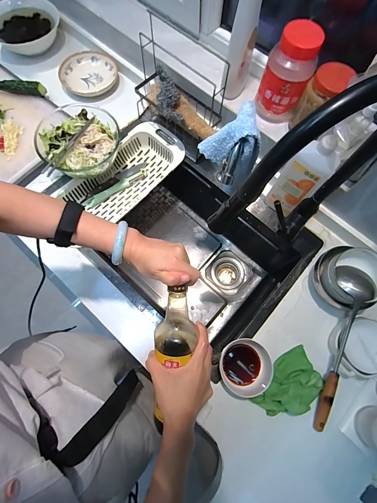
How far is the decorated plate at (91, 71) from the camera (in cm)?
79.5
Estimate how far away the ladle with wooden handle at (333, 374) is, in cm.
54.1
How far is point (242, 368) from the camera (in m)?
0.521
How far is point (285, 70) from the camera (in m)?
0.512
